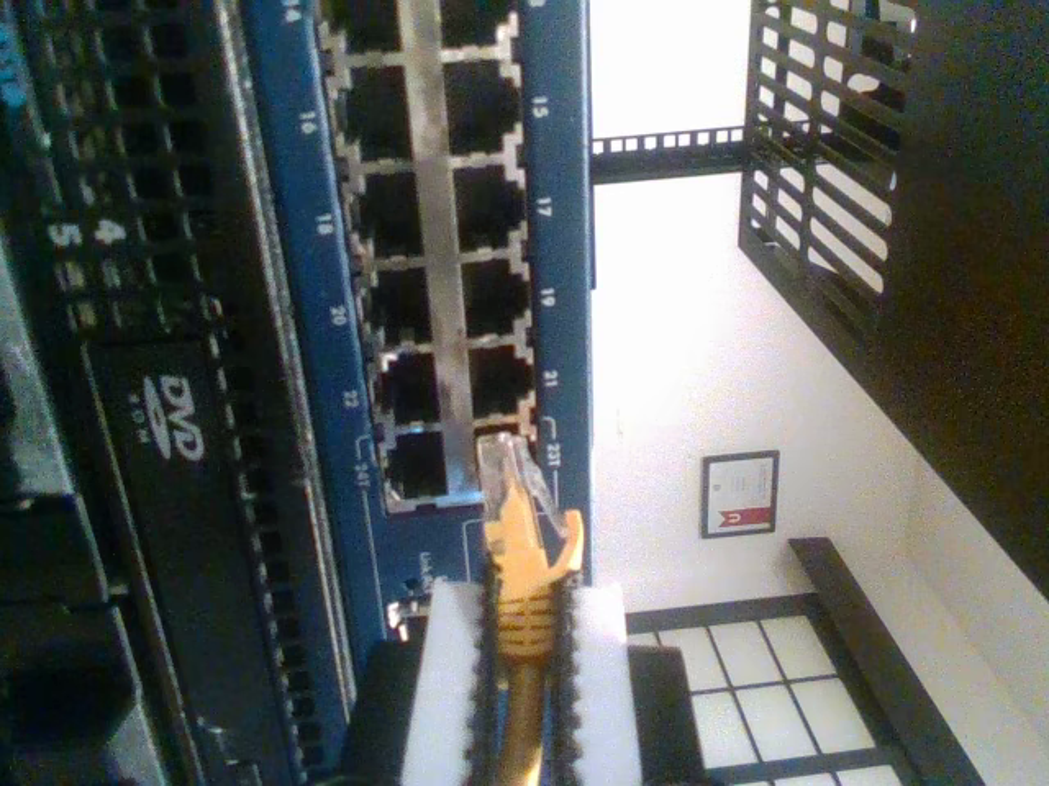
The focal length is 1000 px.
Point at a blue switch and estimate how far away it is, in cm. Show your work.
Position in the image: (559, 248)
Edge pixels: (300, 338), (589, 298)
Span in pixels = √((589 − 300)² + (338 − 298)²) = 292 px
Actual span ≈ 4.3 cm
Depth = focal length × actual span ÷ span in pixels = 1000 × 4.3 ÷ 292 = 14.7 cm
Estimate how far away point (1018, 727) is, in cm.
338.4
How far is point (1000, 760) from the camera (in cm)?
328.1
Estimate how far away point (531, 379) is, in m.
0.156
